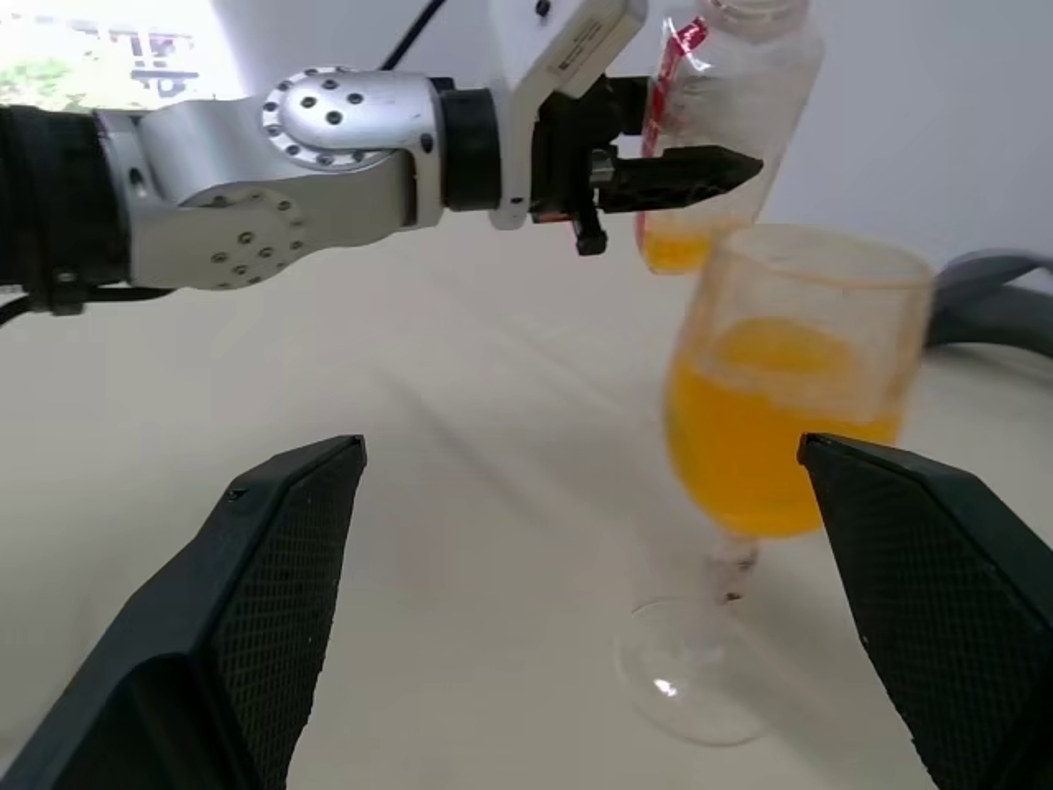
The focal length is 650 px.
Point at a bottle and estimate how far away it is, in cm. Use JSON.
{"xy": [732, 83], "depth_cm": 24.0}
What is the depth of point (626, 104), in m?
0.261
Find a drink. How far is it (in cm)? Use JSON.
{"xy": [744, 399], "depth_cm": 17.5}
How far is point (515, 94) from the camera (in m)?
0.221
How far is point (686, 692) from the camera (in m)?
0.254
